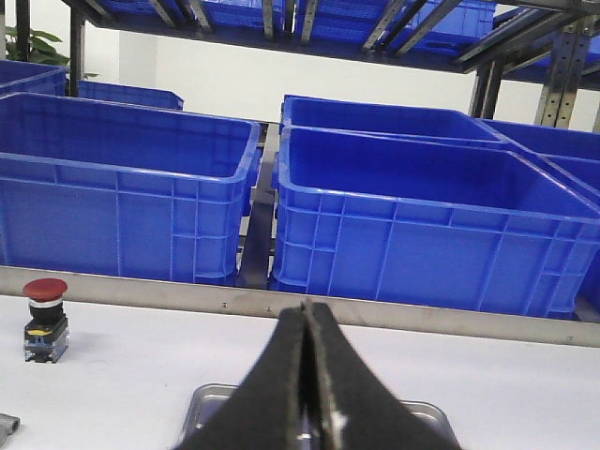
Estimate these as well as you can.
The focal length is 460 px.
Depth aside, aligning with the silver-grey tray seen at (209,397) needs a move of 87 millimetres to the left and 241 millimetres down.
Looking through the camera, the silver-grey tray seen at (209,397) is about 432 millimetres away.
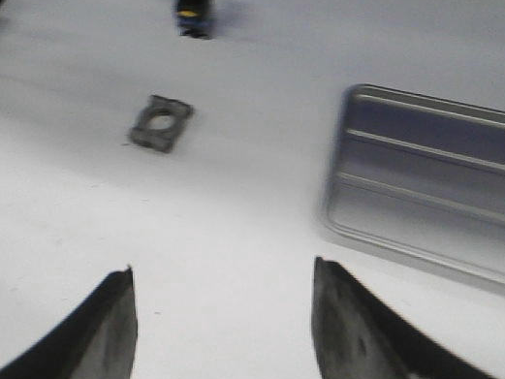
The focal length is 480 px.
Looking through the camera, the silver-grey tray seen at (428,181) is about 380 millimetres away.
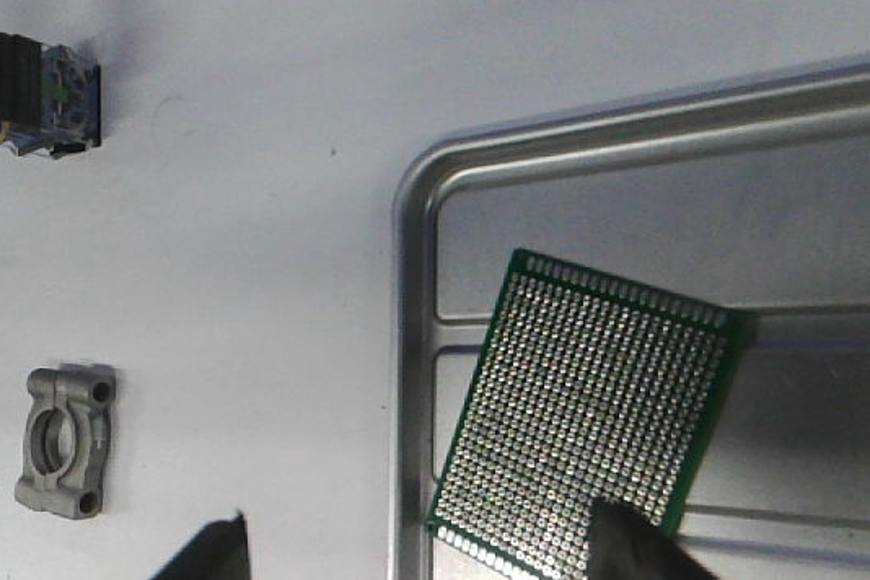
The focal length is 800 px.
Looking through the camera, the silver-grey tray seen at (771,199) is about 178 millimetres away.
